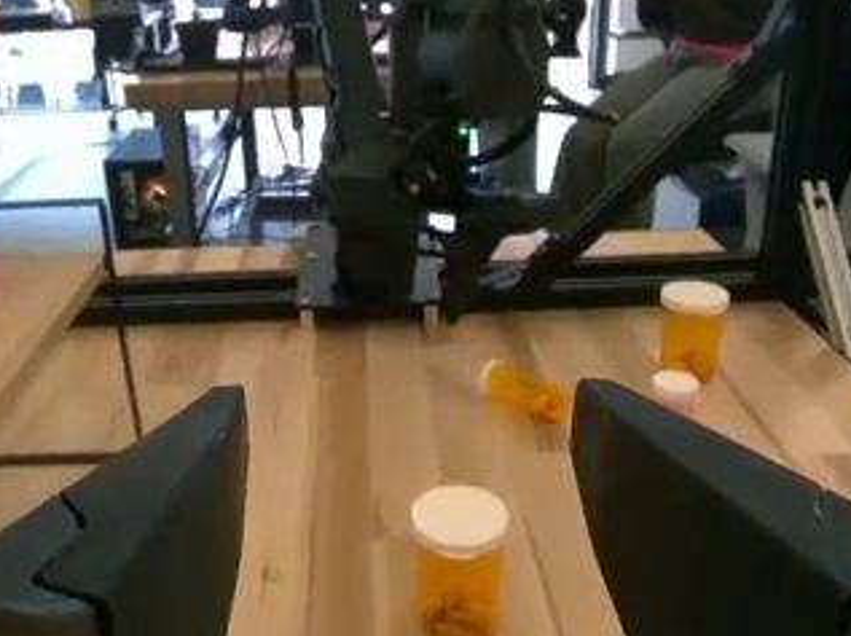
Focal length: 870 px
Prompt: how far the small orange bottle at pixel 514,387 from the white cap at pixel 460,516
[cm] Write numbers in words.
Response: Twenty-four centimetres

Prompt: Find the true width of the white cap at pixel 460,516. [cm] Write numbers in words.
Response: Four centimetres

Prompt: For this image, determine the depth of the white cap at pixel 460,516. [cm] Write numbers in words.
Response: Forty-one centimetres

